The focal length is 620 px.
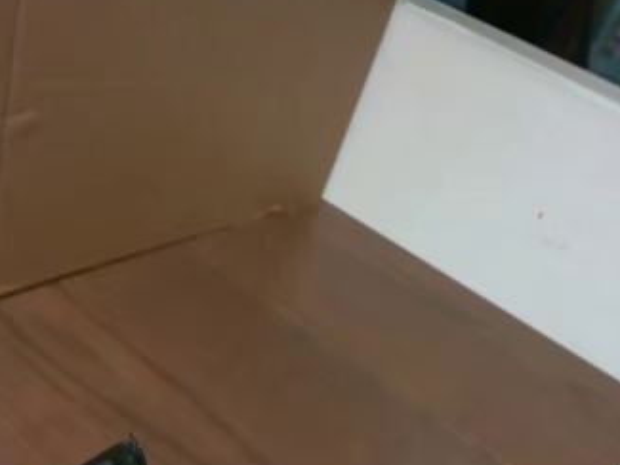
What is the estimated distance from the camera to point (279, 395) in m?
0.648

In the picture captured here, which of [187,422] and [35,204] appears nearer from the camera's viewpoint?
[187,422]

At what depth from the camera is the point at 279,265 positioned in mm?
881

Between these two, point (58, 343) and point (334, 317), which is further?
point (334, 317)

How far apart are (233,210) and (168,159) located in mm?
187

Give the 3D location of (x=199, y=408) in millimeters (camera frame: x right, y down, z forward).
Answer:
(-104, 169, 600)

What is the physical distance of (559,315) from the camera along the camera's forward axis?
92.3cm

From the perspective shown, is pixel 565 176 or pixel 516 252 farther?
pixel 516 252

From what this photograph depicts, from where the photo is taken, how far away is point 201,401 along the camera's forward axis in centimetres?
60.9

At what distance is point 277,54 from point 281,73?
0.032m

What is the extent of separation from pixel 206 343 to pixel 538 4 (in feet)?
2.189

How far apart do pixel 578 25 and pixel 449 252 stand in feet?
1.293

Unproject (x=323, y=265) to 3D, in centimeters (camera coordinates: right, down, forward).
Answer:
(2.2, 5.0, 92.1)

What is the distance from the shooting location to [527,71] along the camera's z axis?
889 millimetres

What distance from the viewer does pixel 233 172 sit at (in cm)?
87.5

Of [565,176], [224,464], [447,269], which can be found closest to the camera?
[224,464]

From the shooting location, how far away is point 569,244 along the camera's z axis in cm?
89.7

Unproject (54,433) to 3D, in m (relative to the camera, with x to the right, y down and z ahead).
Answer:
(-0.209, 0.167, 0.530)

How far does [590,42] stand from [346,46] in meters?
0.354

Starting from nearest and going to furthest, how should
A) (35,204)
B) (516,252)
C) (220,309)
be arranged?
(35,204), (220,309), (516,252)

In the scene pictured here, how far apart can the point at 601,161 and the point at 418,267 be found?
1.098ft

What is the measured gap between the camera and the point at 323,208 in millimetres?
1106

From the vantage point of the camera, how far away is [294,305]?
80.4 cm
